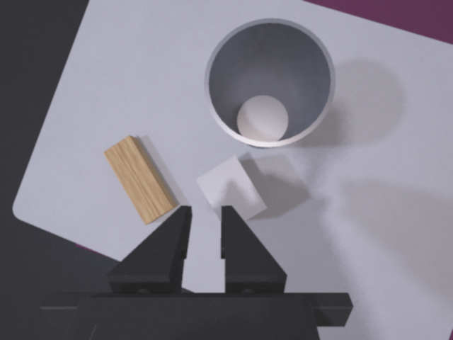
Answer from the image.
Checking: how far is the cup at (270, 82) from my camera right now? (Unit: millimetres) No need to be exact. about 260 mm
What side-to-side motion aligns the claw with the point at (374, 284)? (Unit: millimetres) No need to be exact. right by 153 mm
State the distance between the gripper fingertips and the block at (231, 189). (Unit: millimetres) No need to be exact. about 90 mm
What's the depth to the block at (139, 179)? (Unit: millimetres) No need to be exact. about 284 mm
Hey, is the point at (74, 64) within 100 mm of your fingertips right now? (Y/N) N
